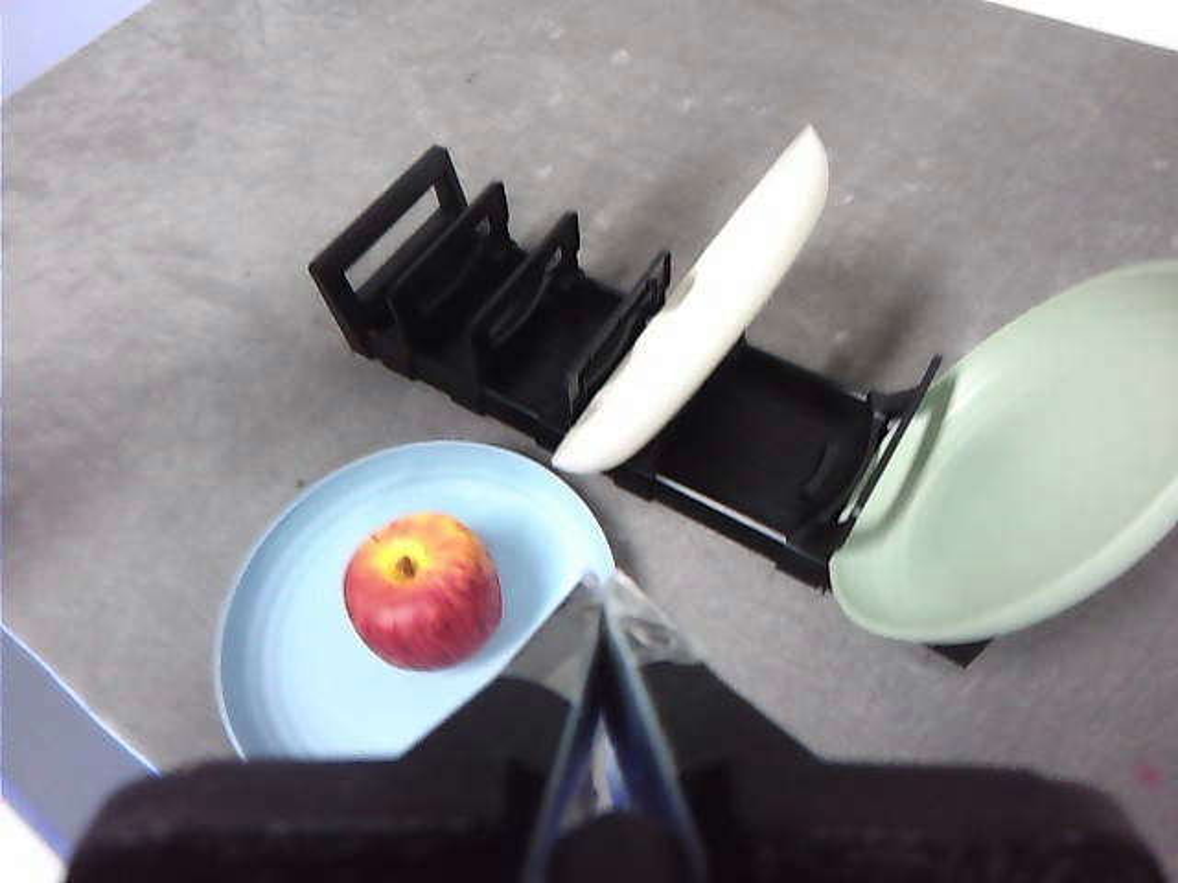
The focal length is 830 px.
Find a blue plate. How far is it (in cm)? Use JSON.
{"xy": [304, 690], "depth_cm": 40.9}
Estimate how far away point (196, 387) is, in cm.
52.0
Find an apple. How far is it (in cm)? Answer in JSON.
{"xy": [424, 598], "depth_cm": 36.6}
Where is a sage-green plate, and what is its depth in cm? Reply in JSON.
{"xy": [1027, 486], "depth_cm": 36.2}
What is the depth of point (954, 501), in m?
0.402
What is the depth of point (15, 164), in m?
0.643
